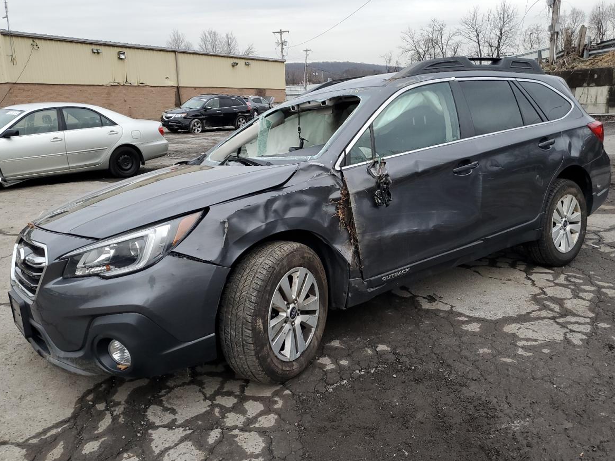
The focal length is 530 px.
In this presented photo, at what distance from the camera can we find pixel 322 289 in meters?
3.05

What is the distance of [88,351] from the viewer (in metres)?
2.55

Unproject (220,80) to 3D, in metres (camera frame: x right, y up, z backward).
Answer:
(-5.61, 9.64, -34.08)

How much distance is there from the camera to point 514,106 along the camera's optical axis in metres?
4.18

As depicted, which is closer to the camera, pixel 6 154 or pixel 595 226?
pixel 595 226

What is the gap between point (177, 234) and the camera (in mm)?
2562

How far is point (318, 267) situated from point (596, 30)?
72.7 metres

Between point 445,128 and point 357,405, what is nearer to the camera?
point 357,405

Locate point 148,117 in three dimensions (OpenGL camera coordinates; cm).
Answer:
(-894, 637, -2992)

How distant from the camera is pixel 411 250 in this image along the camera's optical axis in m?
3.39

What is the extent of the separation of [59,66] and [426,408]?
1066 inches

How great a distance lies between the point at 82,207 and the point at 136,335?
103 centimetres

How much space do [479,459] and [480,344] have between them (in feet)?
3.62

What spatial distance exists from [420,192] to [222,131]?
838 inches

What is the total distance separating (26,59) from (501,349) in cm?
2608

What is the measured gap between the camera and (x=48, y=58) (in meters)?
24.7

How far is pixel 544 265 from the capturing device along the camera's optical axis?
4618 mm

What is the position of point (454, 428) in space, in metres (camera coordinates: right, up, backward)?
(0.69, -0.94, -2.50)

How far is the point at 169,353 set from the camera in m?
2.54

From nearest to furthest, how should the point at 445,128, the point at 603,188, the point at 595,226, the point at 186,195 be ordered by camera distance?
the point at 186,195, the point at 445,128, the point at 603,188, the point at 595,226

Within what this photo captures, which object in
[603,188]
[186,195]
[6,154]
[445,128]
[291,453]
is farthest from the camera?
[6,154]

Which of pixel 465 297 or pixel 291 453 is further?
pixel 465 297

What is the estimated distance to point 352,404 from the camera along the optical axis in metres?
2.72
